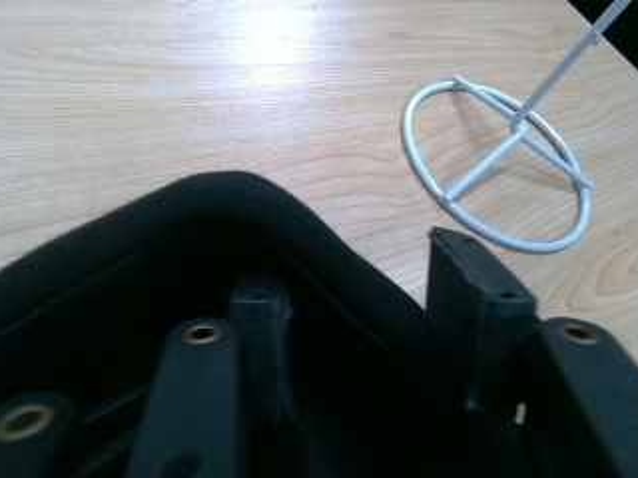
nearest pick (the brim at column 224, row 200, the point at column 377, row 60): the brim at column 224, row 200
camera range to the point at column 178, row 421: 2.1 inches
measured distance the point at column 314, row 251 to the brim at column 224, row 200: 0.8 inches
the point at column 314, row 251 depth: 3.5 inches
